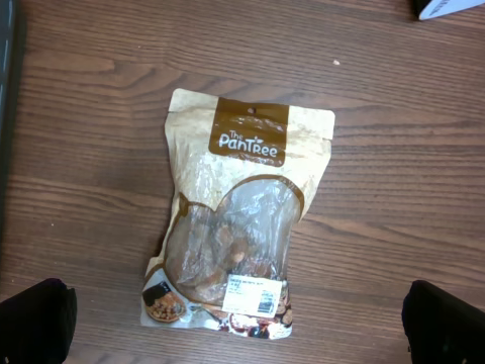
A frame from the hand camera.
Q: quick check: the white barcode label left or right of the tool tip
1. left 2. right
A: 2
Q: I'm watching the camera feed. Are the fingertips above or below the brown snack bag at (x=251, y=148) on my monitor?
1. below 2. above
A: 1
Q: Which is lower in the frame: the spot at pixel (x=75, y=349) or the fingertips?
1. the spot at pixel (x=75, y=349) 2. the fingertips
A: 1
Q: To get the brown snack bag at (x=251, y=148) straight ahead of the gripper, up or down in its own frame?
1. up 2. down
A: 2
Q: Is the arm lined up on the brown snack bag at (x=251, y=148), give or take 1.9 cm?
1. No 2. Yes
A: 1
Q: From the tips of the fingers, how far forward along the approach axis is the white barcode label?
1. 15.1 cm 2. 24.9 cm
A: 1
